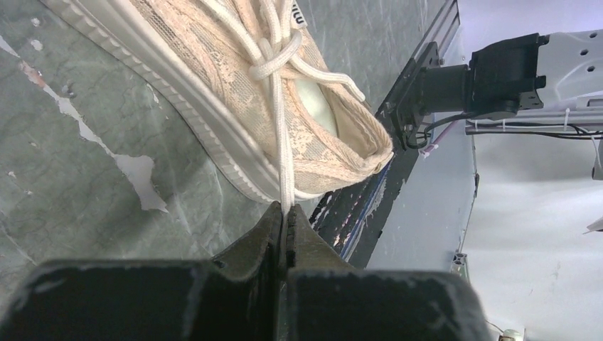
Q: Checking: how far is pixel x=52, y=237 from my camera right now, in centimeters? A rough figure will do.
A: 13 cm
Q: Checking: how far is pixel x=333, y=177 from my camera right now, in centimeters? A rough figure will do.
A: 17 cm
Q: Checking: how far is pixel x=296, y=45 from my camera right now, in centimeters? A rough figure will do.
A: 14 cm
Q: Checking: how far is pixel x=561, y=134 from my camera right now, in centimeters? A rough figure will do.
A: 62 cm
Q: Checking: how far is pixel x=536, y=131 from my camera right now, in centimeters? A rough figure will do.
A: 64 cm
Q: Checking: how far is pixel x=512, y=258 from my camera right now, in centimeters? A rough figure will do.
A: 141 cm
